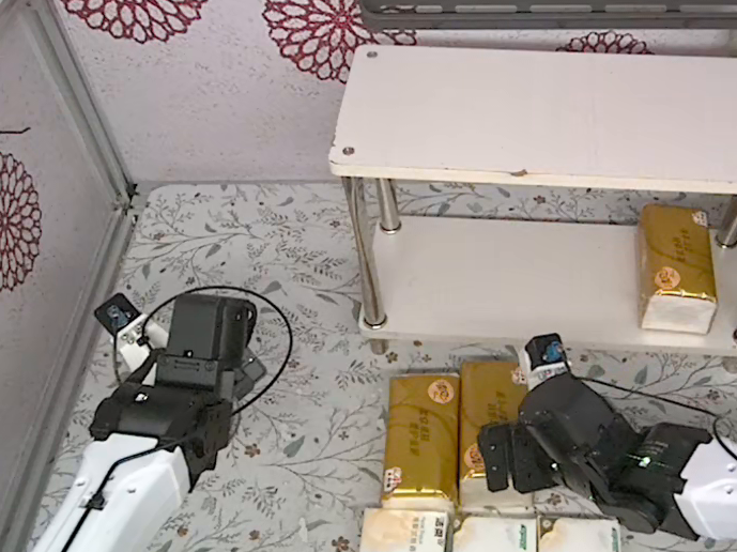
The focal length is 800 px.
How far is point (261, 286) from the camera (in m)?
1.122
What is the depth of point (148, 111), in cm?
117.2
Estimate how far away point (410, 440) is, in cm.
88.3
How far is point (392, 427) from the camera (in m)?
0.904
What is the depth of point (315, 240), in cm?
117.3
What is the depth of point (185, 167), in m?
1.259
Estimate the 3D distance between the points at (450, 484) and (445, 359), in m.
0.211
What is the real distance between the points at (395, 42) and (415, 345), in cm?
41.5
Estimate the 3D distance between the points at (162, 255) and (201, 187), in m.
0.140
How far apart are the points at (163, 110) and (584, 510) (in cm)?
81.0
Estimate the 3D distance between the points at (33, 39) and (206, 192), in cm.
31.5
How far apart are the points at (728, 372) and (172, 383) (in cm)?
70.2
